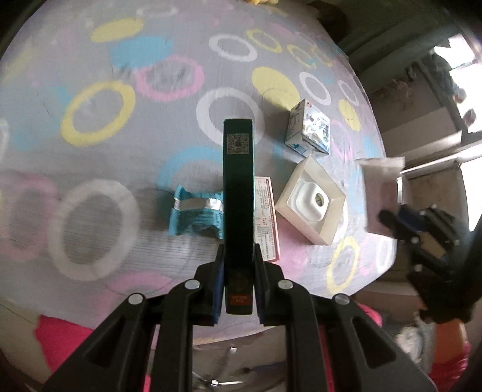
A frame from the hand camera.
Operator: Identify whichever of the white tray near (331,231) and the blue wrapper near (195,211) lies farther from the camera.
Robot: The farther one is the white tray.
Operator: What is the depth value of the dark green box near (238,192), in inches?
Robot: The camera is 3.9 inches from the dark green box near (238,192).
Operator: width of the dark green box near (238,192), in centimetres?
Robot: That'd be about 1.6 centimetres.
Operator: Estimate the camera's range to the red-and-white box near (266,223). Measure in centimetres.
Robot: Estimated at 20.2 centimetres.
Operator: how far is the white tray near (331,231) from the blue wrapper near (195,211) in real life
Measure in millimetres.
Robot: My estimate is 202 millimetres.
